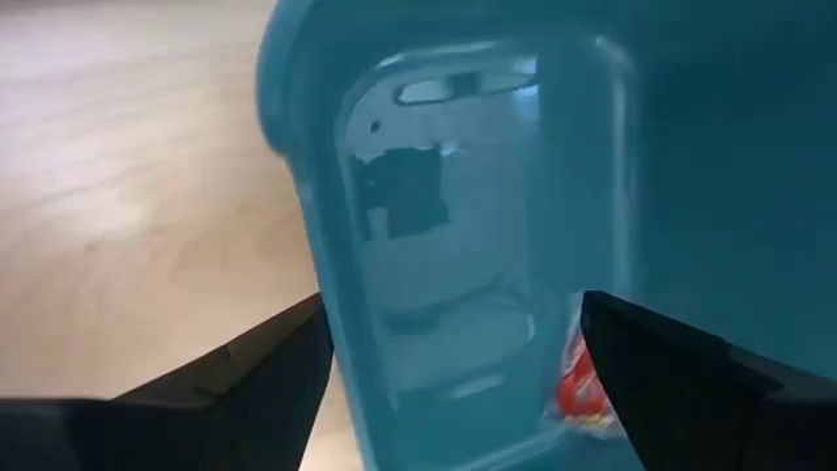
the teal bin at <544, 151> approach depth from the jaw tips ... 5.6 centimeters
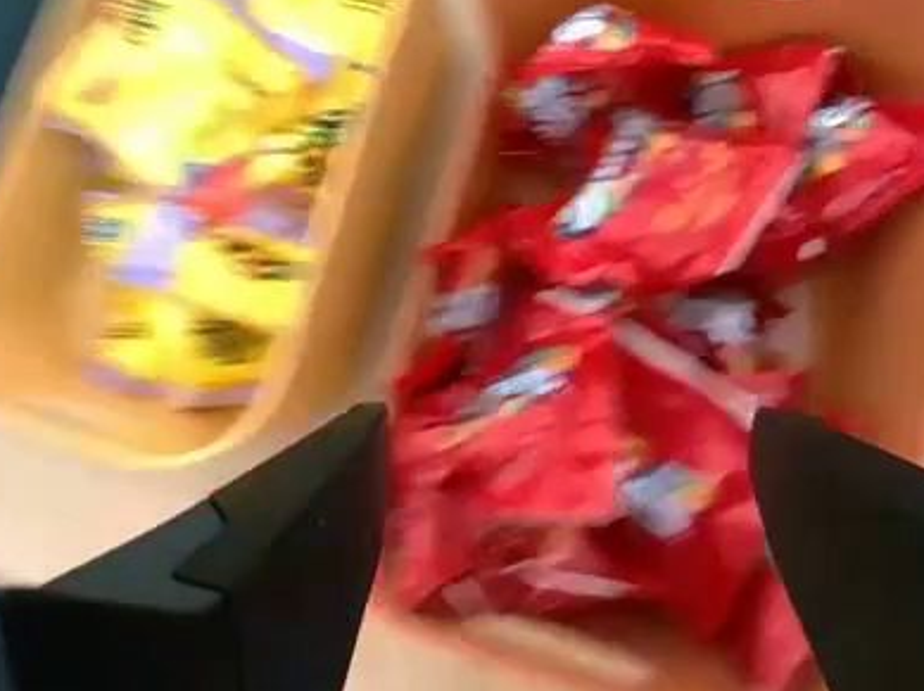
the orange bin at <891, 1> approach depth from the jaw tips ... 13.0 centimeters
